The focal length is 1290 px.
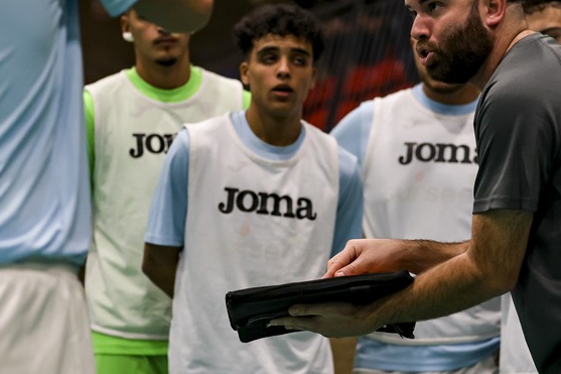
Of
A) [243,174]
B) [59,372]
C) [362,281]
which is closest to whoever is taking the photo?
[59,372]

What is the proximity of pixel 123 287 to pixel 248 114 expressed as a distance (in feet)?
2.92

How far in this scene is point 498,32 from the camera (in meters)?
3.45

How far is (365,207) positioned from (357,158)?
22 centimetres

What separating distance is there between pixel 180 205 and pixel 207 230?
0.15 metres

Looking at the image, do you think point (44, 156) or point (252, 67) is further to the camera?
point (252, 67)

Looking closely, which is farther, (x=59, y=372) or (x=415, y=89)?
(x=415, y=89)

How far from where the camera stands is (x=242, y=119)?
5134 millimetres

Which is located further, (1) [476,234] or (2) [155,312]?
(2) [155,312]

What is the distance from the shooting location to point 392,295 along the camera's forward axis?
3.27m

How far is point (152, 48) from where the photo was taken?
556 centimetres

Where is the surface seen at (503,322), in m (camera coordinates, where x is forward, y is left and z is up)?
(5.00, -0.87, -0.52)

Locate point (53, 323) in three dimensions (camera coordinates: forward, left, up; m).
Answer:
(2.45, 0.43, -0.25)

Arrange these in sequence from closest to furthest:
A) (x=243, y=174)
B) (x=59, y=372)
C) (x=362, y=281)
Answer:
(x=59, y=372) → (x=362, y=281) → (x=243, y=174)

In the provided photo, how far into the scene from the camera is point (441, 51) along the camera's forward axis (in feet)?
11.3

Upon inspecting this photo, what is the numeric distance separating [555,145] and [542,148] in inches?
2.1

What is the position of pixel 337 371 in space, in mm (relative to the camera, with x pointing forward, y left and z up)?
(7816, -347, -1112)

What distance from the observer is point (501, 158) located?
10.3ft

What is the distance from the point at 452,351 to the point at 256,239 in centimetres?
93

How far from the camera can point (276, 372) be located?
188 inches

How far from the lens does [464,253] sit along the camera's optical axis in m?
3.25

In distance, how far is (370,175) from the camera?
211 inches

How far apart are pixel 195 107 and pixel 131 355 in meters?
1.12
